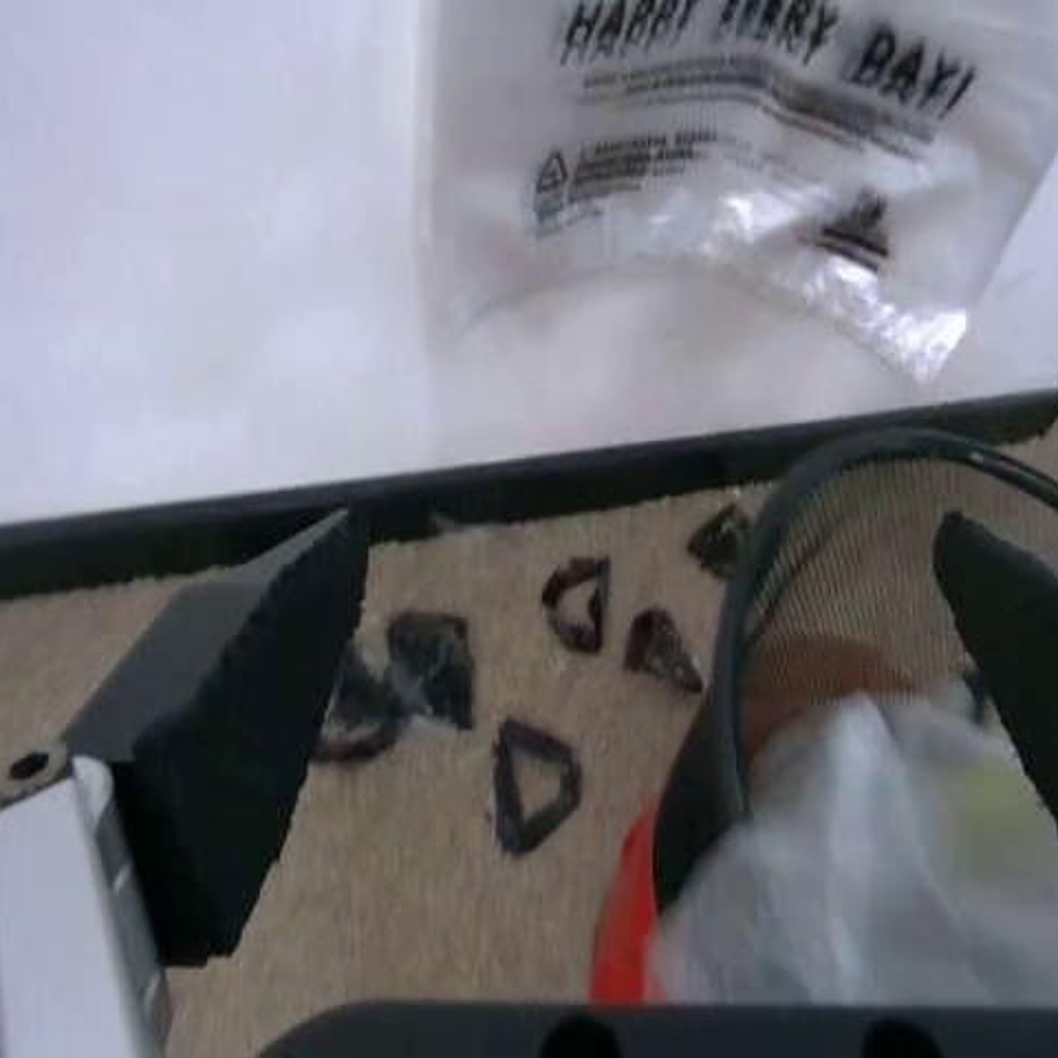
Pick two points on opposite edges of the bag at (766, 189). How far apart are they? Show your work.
True size ~ 29.7 cm
Endpoints: (430, 189), (1032, 189)
Size in the image = 1032 - 430 = 602 px
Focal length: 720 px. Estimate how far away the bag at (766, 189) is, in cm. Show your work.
Distance from the camera = focal length * true size / size in the image = 720 * 29.7 / 602 = 35.5 cm
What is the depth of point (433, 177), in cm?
31.4
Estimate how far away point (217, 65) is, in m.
0.296
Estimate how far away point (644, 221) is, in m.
0.409
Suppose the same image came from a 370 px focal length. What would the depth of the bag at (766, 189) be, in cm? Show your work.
Distance from the camera = focal length * true size / size in the image = 370 * 29.7 / 602 = 18.3 cm
